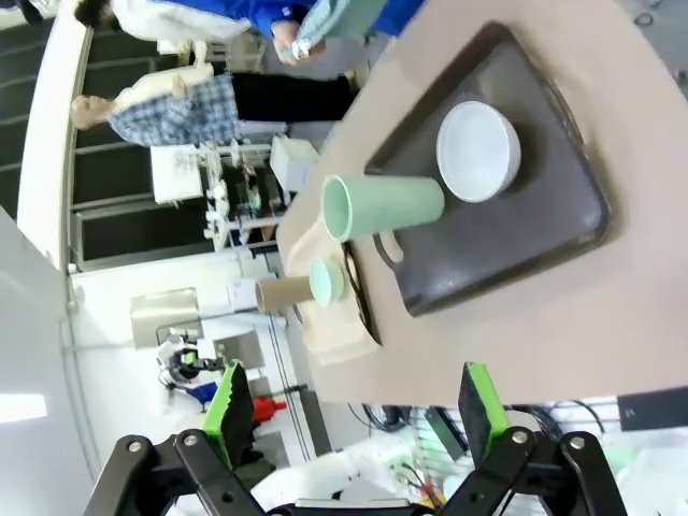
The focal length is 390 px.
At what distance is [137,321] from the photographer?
4172mm

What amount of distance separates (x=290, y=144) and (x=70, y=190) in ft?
10.95

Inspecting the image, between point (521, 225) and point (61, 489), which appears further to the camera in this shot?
point (61, 489)

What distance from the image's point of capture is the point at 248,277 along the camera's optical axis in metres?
4.73

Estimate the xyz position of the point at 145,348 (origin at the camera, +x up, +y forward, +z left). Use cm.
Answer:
(-98.1, 413.0, 240.8)

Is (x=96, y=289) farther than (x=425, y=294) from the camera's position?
Yes

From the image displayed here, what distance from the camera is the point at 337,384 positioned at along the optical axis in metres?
1.05

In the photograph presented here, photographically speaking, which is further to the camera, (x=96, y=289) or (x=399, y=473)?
(x=96, y=289)

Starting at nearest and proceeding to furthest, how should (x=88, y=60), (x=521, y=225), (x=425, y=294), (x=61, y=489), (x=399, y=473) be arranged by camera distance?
(x=521, y=225), (x=425, y=294), (x=399, y=473), (x=61, y=489), (x=88, y=60)

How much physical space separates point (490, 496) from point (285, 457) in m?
4.86

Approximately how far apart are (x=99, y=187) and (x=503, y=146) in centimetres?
530.1

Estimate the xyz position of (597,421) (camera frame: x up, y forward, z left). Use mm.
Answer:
(-248, 499, -395)

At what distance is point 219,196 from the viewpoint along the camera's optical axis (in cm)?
314.0

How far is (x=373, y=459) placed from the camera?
3.208 ft

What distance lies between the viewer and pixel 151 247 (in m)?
4.44

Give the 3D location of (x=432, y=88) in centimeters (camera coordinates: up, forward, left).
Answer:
(24.5, 49.3, -11.5)

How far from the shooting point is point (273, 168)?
3165mm

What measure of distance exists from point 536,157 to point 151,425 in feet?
15.68

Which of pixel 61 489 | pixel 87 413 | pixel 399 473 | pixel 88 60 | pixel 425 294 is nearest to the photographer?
pixel 425 294

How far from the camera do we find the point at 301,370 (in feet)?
14.88

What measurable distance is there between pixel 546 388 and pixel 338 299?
57.0cm

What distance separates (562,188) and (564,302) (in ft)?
0.42

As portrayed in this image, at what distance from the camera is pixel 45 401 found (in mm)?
2887
